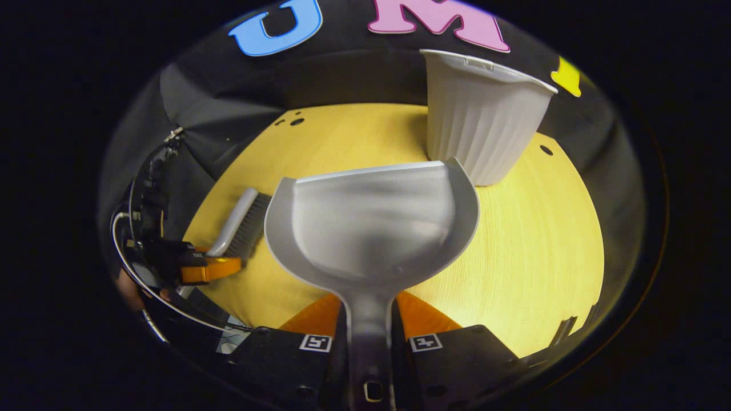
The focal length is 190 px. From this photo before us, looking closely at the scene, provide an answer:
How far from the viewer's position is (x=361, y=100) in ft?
1.562

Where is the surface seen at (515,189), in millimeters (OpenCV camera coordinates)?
(276, -42, 253)

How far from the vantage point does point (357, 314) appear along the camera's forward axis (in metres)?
0.100

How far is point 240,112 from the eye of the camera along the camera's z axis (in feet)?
1.606

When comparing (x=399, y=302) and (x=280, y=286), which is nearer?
(x=399, y=302)

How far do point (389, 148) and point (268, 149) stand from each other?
325mm

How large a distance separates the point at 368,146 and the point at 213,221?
39.7 centimetres

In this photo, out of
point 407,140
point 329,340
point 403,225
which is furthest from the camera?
point 407,140

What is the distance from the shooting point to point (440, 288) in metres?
0.194

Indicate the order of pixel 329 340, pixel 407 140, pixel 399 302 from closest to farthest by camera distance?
pixel 329 340
pixel 399 302
pixel 407 140

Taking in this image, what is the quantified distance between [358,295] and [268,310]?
183 mm

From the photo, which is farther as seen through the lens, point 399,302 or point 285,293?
point 285,293

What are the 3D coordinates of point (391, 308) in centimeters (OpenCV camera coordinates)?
(1.7, 7.5, 10.5)

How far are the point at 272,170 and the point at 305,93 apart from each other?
1.204 feet

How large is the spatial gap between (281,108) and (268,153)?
32.9 cm

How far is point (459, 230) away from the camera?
14.9 cm

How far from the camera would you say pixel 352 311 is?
10.1 cm

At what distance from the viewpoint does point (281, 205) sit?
0.184m

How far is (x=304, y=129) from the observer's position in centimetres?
45.0

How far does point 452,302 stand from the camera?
7.12 inches

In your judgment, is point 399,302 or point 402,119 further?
point 402,119

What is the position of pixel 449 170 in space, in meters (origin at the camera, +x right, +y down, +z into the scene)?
(0.089, -0.048, 0.178)

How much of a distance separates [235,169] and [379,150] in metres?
0.395
